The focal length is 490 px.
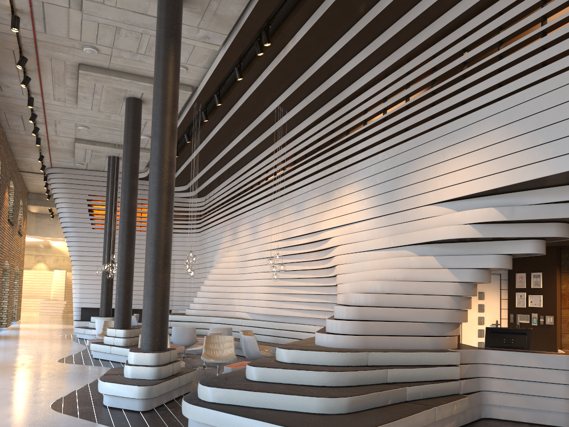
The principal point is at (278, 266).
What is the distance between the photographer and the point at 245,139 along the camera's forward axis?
12.7 meters

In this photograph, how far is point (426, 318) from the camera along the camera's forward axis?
6.41 meters

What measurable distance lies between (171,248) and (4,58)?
617 centimetres

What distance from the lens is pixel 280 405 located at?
4.98 metres

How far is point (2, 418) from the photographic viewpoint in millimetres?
5768

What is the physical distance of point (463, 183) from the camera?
624cm

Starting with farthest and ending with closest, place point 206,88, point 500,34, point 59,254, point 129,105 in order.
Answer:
point 59,254, point 129,105, point 206,88, point 500,34

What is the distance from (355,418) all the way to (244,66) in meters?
7.53

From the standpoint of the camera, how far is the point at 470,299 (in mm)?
6671

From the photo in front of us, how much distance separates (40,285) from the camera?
34750mm

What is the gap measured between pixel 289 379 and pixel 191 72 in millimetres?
7360

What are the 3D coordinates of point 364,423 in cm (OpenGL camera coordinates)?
(80, -147, -458)

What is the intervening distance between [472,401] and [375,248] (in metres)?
2.74

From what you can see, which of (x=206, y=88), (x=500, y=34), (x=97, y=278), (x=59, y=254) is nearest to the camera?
(x=500, y=34)

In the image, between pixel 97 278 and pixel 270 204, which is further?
pixel 97 278

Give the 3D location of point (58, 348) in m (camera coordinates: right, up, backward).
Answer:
(-5.75, -2.15, -12.80)

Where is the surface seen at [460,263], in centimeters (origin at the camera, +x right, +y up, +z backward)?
(241, 4, -648)

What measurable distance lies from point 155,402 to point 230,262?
8467 millimetres

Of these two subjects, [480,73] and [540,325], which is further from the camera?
[540,325]

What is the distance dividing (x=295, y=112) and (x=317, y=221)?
244 cm

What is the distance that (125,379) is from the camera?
21.7ft

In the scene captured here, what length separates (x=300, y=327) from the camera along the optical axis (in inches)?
455
